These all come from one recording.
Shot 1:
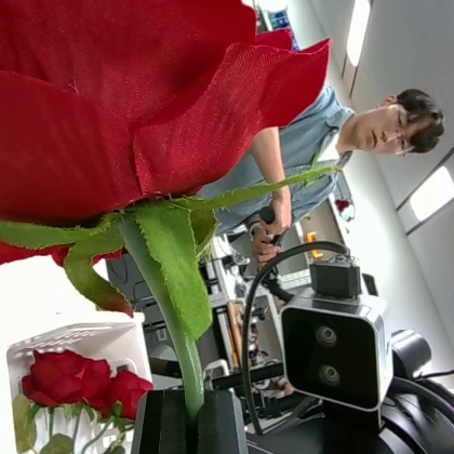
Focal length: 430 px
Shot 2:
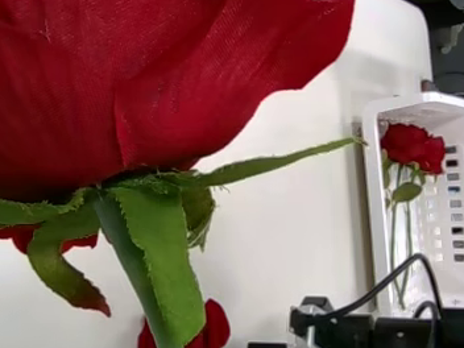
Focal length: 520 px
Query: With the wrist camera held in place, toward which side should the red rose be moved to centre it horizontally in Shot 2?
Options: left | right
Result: left
